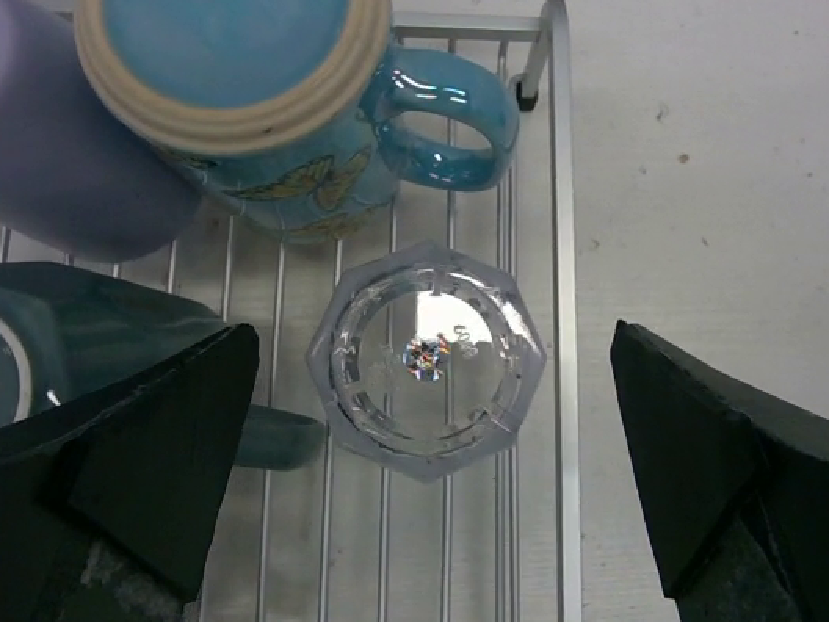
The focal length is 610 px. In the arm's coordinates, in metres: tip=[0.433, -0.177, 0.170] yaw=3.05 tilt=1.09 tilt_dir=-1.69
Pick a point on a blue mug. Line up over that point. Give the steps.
Blue mug: at (231, 11)
Spot straight below the gripper: (427, 379)
Offset right in the image ≈ -0.052 m
Offset up in the image ≈ 0.091 m
Image right, in the arm's axes = (cos(yaw), sin(yaw)) = (cos(3.05), sin(3.05)) = (-0.996, 0.091)
Image up, in the arm's axes = (-sin(yaw), cos(yaw)) = (-0.091, -0.996)
Move = offset right · image right + offset up · image up = -0.052 · (-0.996, 0.091) + 0.091 · (-0.091, -0.996) = (0.044, -0.095) m
Target = tip + move = (0.433, -0.177) + (0.044, -0.095) = (0.477, -0.272) m
Distance to move = √(0.044² + (-0.095)²) = 0.105 m
Lined up before the move (within 0.02 m)? 0.105 ≥ 0.02, so no
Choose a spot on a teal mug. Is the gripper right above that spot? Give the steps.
Teal mug: at (47, 336)
Spot straight below the gripper: (427, 379)
Offset right in the image ≈ -0.091 m
Offset up in the image ≈ 0.008 m
Image right, in the arm's axes = (cos(yaw), sin(yaw)) = (cos(3.05), sin(3.05)) = (-0.996, 0.091)
Image up, in the arm's axes = (-sin(yaw), cos(yaw)) = (-0.091, -0.996)
Move = offset right · image right + offset up · image up = -0.091 · (-0.996, 0.091) + 0.008 · (-0.091, -0.996) = (0.090, -0.016) m
Target = tip + move = (0.433, -0.177) + (0.090, -0.016) = (0.523, -0.193) m
Distance to move = √(0.090² + (-0.016)²) = 0.091 m
Lined up (within 0.02 m)? 0.091 ≥ 0.02, so no
